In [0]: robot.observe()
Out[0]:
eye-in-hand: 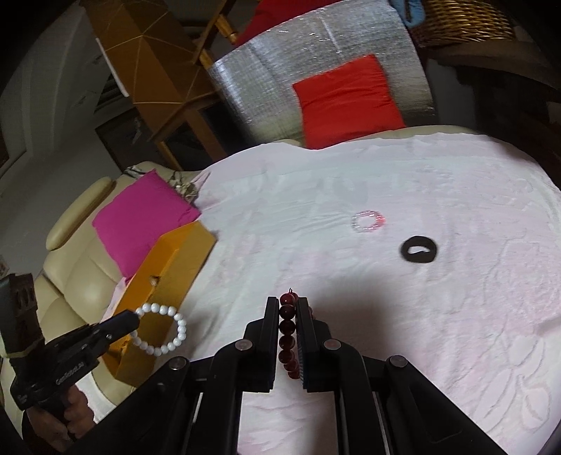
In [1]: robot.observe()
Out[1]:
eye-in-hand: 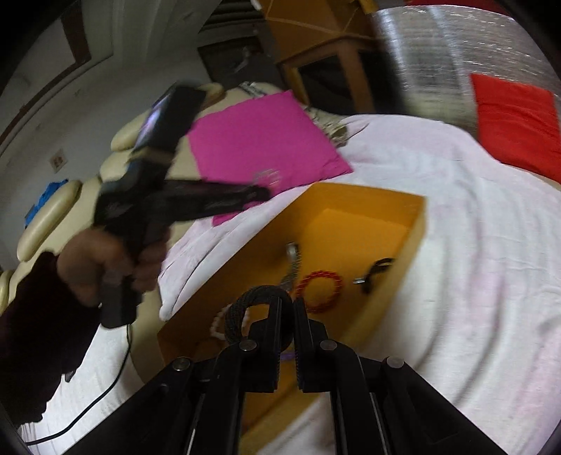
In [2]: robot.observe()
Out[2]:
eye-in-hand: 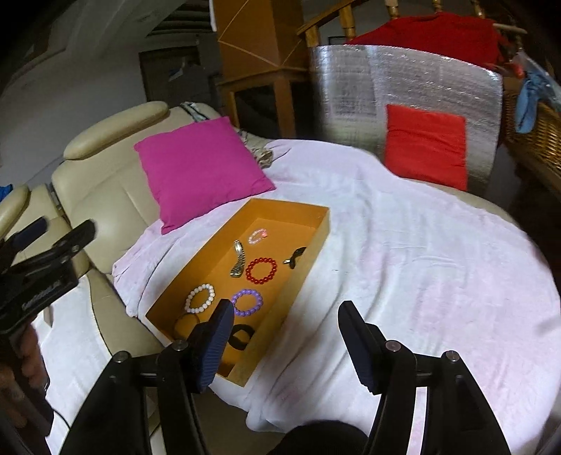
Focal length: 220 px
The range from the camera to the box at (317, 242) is sixteen inches.
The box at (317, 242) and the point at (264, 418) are thirteen inches apart.
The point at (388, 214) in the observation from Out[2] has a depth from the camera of twenty inches.
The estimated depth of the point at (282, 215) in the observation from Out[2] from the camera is twenty inches.
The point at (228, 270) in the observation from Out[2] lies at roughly seventeen inches from the camera.
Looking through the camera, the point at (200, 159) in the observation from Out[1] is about twenty-one inches away.
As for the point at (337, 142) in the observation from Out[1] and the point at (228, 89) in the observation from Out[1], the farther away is the point at (228, 89) in the observation from Out[1].
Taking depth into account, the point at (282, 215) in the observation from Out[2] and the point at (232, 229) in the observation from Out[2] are five inches apart.
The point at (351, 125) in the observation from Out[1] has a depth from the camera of twenty-three inches.
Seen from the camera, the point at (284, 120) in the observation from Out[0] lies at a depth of thirty-nine inches.
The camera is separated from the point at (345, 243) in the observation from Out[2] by seventeen inches.
